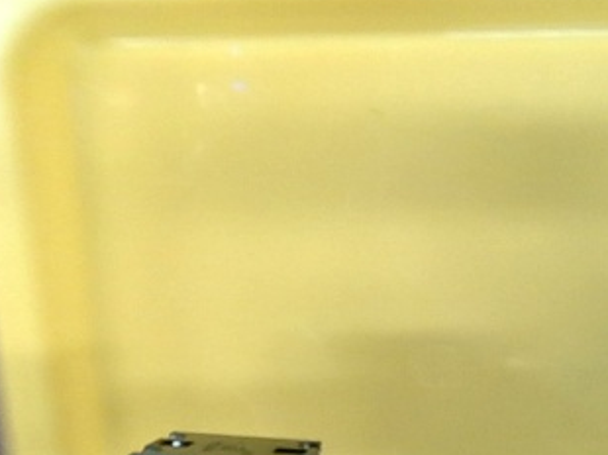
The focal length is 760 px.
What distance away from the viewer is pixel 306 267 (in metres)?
0.25

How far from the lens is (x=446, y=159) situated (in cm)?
24.4

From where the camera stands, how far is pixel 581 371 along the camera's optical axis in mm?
264

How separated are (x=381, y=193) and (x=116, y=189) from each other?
0.274 ft

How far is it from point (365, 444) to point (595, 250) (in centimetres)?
10.2

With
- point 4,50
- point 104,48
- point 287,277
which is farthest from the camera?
point 287,277

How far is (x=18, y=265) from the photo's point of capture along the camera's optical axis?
213mm

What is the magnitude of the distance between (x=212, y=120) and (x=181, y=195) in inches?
1.00

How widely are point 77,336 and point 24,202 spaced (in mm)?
52

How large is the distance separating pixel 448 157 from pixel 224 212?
0.07 meters

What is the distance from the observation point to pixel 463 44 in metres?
0.24

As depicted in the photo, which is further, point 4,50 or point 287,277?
point 287,277

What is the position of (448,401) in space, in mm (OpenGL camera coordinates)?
(50, -61, -262)

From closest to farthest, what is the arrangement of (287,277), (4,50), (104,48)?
1. (4,50)
2. (104,48)
3. (287,277)

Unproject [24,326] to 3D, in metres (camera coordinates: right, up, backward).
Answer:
(-0.081, -0.029, -0.216)

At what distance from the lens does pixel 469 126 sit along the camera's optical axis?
24.2 cm

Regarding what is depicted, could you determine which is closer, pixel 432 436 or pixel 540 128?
pixel 540 128

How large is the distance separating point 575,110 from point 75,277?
167 mm

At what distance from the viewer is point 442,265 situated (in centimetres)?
25.1

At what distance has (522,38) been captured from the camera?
237 millimetres

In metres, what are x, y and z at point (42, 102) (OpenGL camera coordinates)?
(-0.076, 0.036, -0.221)

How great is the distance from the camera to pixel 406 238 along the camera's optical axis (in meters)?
0.25

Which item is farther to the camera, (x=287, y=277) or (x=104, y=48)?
(x=287, y=277)
